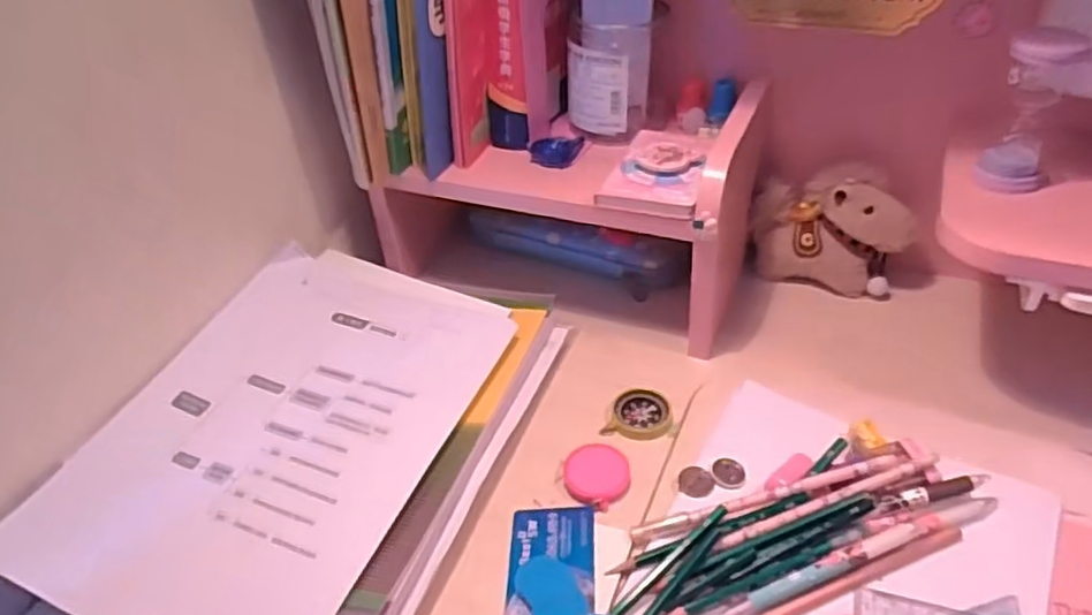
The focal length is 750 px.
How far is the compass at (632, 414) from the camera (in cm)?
55.8
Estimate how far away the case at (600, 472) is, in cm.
51.5
